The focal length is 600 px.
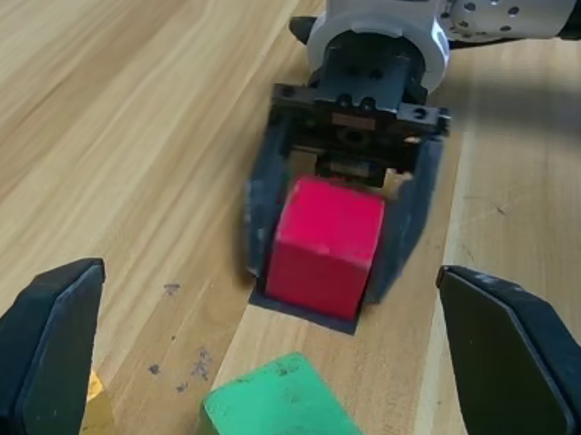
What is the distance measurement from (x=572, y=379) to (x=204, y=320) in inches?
7.47

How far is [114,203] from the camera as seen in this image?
1.002 ft

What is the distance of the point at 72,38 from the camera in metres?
0.42

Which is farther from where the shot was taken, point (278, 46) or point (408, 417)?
point (278, 46)

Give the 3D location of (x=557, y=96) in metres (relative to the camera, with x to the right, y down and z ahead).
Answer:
(0.173, -0.079, 0.416)

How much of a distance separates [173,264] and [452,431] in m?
0.14

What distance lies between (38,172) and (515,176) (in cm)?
26.3

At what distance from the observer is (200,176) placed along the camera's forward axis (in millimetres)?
327

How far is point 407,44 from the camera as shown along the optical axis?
0.29 m

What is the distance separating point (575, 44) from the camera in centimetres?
46.9

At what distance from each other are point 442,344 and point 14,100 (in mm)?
285

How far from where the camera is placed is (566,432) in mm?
80

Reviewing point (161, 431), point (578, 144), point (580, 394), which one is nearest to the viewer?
point (580, 394)

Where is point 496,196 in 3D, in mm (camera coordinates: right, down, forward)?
(111, -11, 338)

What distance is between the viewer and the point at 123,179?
0.32 metres

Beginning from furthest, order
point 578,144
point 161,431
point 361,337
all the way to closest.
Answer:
1. point 578,144
2. point 361,337
3. point 161,431

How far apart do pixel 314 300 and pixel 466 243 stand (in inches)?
3.65

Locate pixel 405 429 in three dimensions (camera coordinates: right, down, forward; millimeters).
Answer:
(44, 82, 231)

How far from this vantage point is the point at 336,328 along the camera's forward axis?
10.38 inches

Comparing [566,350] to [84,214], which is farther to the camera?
[84,214]

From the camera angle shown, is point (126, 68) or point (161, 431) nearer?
point (161, 431)

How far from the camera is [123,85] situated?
0.38m
